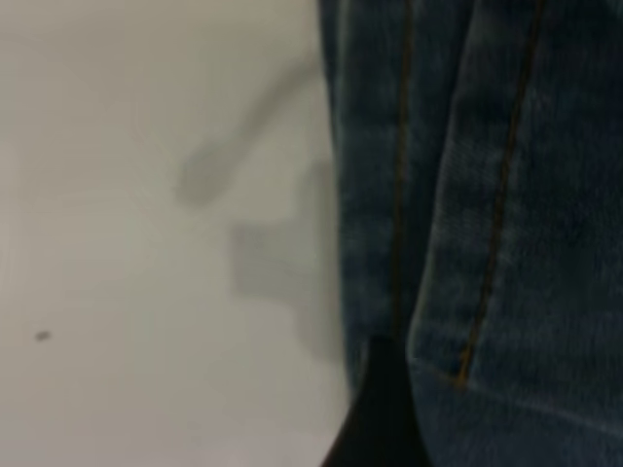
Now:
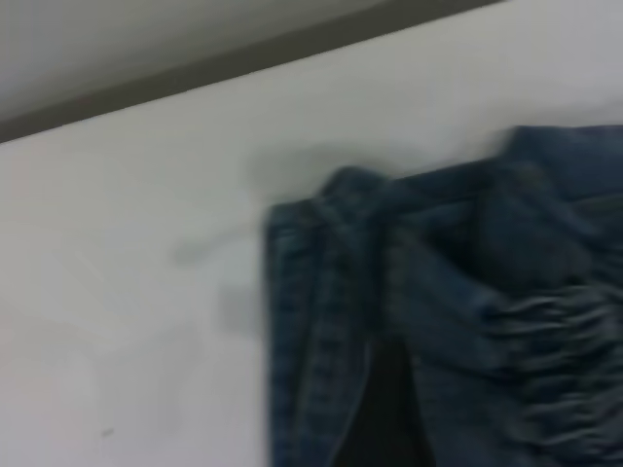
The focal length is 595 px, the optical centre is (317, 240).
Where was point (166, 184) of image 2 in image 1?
out of view
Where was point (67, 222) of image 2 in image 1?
out of view
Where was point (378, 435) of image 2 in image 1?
on the gripper
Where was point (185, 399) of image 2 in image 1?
[205, 217]
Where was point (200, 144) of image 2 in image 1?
out of view
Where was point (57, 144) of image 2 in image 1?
out of view
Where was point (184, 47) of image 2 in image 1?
out of view
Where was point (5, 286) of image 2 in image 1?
out of view
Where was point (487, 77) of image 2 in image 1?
out of view
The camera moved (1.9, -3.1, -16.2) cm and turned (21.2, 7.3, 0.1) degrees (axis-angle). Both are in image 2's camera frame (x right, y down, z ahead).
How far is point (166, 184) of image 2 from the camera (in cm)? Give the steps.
Same point in image 1: out of view, so can't triangulate
Depth ≈ 31.3 cm
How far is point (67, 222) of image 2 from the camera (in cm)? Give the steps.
Same point in image 1: out of view, so can't triangulate
Depth ≈ 30.8 cm
